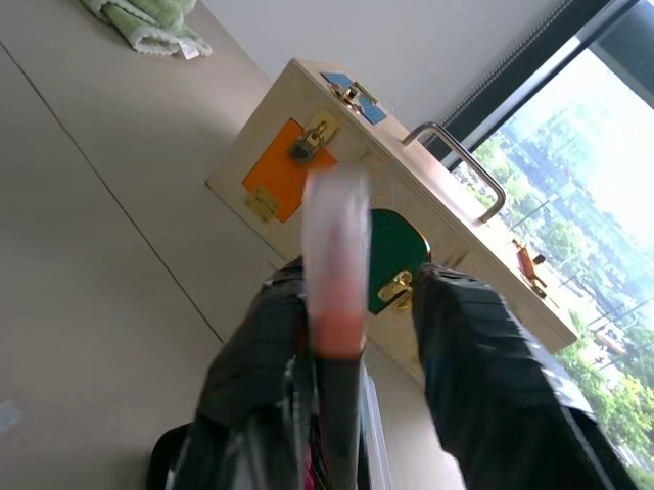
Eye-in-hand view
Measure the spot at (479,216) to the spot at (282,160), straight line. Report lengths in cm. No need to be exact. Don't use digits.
Seventeen centimetres
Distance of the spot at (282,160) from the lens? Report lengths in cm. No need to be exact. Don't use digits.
Thirty centimetres
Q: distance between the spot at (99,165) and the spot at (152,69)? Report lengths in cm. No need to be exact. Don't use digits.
Nineteen centimetres
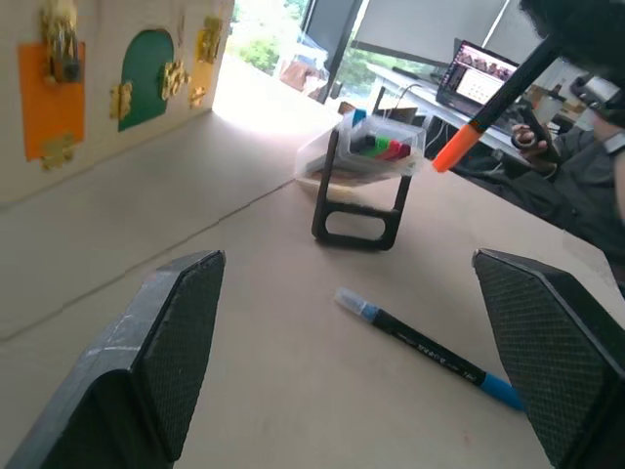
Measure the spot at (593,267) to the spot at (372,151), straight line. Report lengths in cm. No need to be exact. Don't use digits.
Thirty-nine centimetres
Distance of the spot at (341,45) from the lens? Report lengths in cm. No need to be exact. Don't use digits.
One hundred twenty-one centimetres
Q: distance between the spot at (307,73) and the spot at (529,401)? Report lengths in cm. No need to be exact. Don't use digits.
One hundred thirty-five centimetres
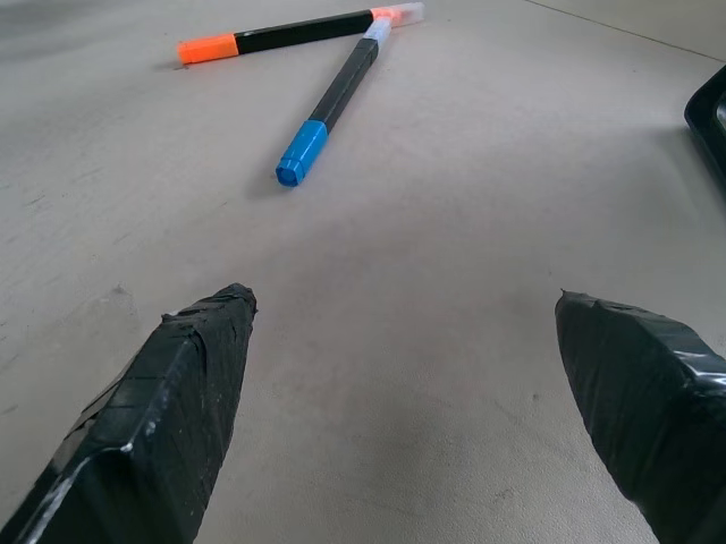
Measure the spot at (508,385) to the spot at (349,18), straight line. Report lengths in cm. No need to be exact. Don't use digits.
Twenty-three centimetres
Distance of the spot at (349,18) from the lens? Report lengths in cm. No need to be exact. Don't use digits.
Twenty-five centimetres
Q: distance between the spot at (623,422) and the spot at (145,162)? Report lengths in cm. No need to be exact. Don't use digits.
Nineteen centimetres
